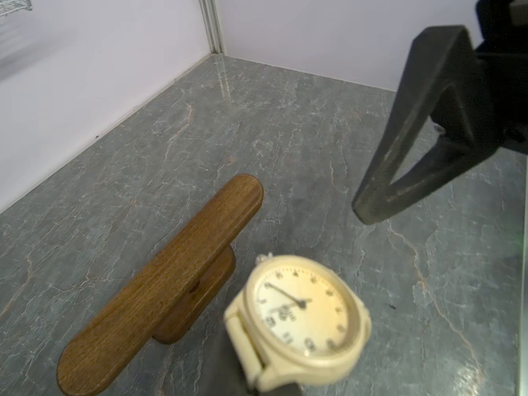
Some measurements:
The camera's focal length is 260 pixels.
Prompt: If something struck the brown wooden stand at <159, 303> on its right as seen in the photo, would the brown wooden stand at <159, 303> move toward the middle or the edge of the frame?
Response: The edge.

Prompt: Where would the brown wooden stand at <159, 303> land, bottom or top, once the image is given a quarter-turn counterclockwise?
Response: Bottom.

